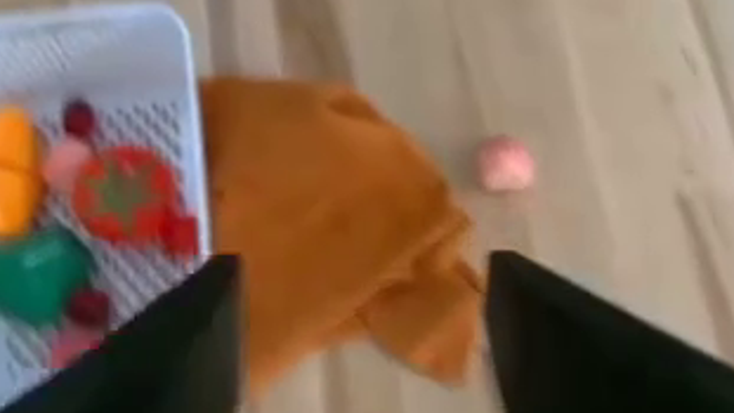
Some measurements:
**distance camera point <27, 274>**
Approximately 15 inches.

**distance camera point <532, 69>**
Approximately 19 inches.

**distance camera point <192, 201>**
Approximately 16 inches.

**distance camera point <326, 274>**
Approximately 17 inches.

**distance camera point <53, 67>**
Approximately 16 inches.

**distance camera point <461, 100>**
Approximately 19 inches.

